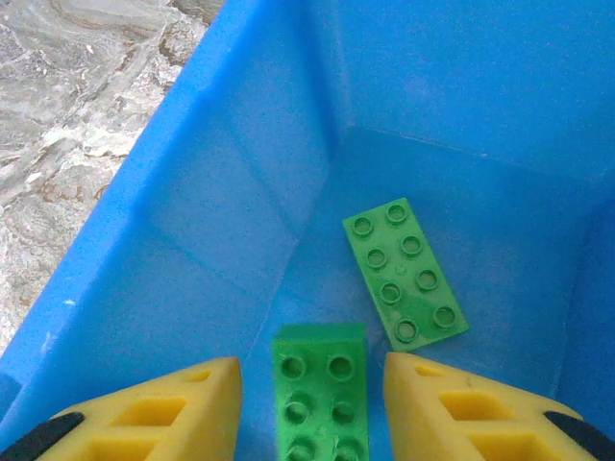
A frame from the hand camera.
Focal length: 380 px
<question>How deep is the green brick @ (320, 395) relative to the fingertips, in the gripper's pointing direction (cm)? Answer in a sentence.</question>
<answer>Only counting the approach direction, the green brick @ (320, 395) is forward of the fingertip plane by 0.6 centimetres.</answer>
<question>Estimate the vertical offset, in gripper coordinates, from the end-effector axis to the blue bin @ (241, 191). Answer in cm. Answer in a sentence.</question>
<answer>The TCP, moving up or down in the end effector's frame to center on the blue bin @ (241, 191), needs to go 2.9 centimetres up.</answer>
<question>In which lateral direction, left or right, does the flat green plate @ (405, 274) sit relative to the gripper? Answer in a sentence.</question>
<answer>Aligning the TCP with the flat green plate @ (405, 274) requires a shift to the right.</answer>
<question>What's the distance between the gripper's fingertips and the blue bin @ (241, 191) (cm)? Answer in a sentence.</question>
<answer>The blue bin @ (241, 191) sits 6.6 centimetres from the gripper's fingertips.</answer>
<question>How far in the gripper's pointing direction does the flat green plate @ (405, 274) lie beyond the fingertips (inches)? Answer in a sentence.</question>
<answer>The forward distance from the fingertips along the tool axis to the flat green plate @ (405, 274) is 2.6 inches.</answer>
